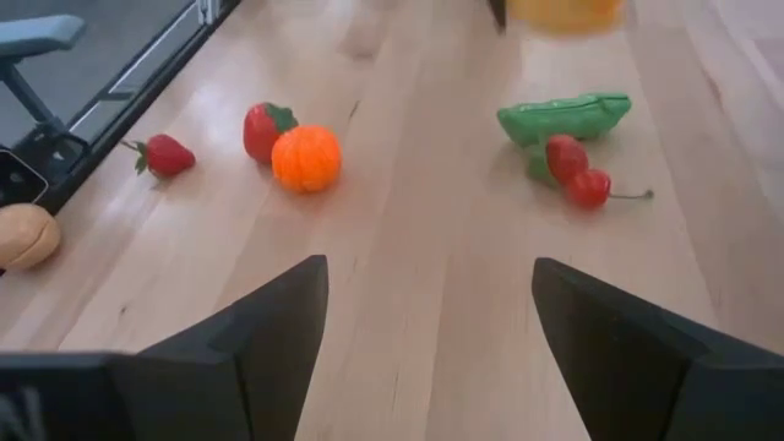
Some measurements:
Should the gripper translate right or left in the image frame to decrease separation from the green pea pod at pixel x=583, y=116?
Right
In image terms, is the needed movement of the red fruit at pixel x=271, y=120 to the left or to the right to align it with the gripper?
Right
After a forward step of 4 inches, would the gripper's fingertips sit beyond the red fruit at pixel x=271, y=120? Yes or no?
No
